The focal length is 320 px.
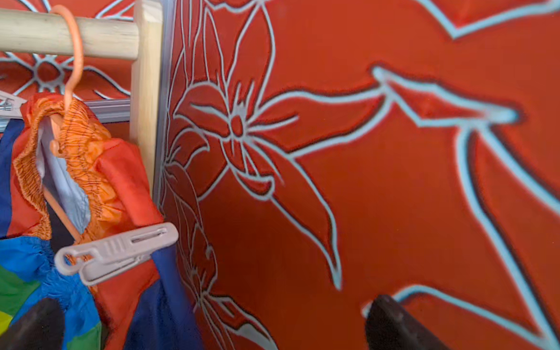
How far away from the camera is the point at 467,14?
20.6 cm

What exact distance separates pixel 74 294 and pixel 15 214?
16.0cm

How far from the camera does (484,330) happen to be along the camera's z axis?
24.2 centimetres

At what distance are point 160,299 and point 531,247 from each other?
0.693 ft

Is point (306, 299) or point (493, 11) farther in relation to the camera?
point (306, 299)

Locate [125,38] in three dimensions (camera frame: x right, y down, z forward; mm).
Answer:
(-122, -101, 226)

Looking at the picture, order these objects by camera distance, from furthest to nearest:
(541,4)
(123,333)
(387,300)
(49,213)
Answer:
(49,213) → (123,333) → (541,4) → (387,300)

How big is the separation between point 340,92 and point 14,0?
44.9 cm

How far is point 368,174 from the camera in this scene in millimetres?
281

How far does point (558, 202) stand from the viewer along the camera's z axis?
0.653ft

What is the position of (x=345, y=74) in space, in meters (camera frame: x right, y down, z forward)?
(0.052, -0.079, 0.276)

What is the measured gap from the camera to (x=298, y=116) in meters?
0.325

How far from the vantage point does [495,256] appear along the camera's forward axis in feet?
0.744

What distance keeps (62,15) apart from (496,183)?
30.3cm

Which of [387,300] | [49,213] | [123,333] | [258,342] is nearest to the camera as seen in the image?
[387,300]

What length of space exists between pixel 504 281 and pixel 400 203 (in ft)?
0.221

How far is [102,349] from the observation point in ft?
0.739

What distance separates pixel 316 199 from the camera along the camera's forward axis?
32.9 centimetres

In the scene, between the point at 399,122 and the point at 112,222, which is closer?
the point at 112,222

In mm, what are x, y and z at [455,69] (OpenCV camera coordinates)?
(106, -63, 218)

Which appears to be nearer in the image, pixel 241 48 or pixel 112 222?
pixel 112 222

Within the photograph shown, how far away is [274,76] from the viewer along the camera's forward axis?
1.124ft

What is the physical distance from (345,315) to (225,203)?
0.205 m
